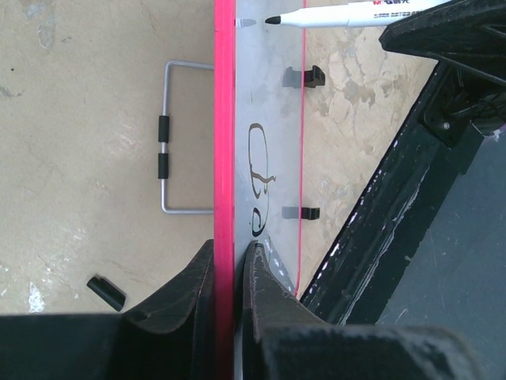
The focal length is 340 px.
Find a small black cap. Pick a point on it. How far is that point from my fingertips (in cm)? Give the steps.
Where the fingertips would meet: at (232, 249), depth ~ 14.8 cm
Small black cap: at (106, 292), depth ~ 33.0 cm
Ahead = object depth - fingertip depth = 33.0 - 14.8 = 18.2 cm
Right of the fingertips ~ -13.4 cm
Down from the fingertips ~ 7.3 cm
Straight-line distance = sqrt(ahead**2 + right**2 + down**2) = sqrt(18.2**2 + (-13.4)**2 + 7.3**2) = 23.8 cm
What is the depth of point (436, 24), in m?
0.142
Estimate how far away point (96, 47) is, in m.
0.315
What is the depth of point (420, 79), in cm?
44.6
